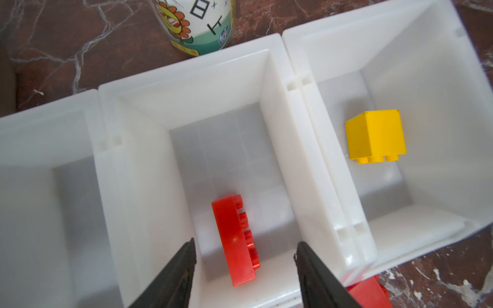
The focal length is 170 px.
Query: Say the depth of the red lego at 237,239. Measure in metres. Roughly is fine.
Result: 0.14
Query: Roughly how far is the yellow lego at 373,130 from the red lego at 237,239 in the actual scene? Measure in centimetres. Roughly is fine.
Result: 15
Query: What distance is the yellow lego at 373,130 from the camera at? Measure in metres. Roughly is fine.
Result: 0.15
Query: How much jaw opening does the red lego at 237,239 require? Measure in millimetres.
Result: 26
